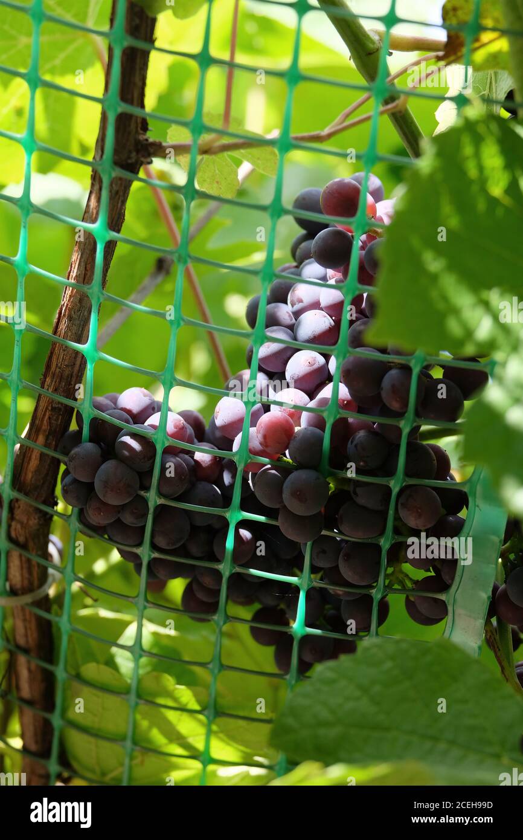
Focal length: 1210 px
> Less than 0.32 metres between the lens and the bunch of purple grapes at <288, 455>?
No
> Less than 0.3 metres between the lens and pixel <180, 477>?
No
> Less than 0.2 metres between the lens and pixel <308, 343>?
No
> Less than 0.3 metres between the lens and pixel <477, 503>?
No
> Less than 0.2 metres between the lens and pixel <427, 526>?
No
